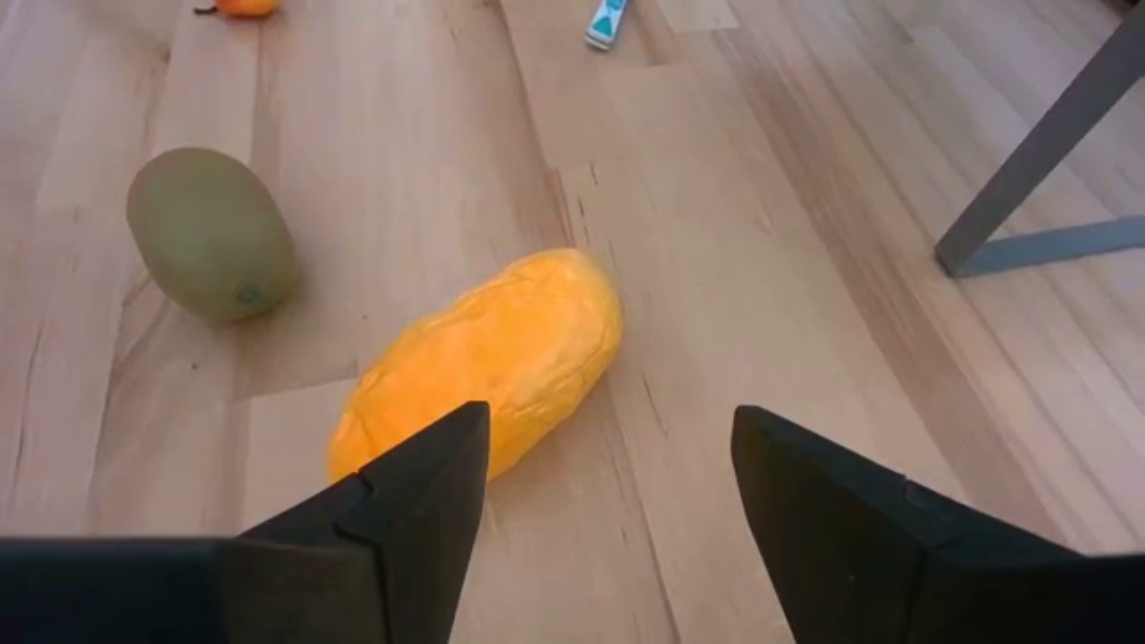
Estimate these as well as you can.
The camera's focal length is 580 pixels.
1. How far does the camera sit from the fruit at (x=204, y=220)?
The depth is 199mm.
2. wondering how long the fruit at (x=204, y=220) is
Around 68mm long.
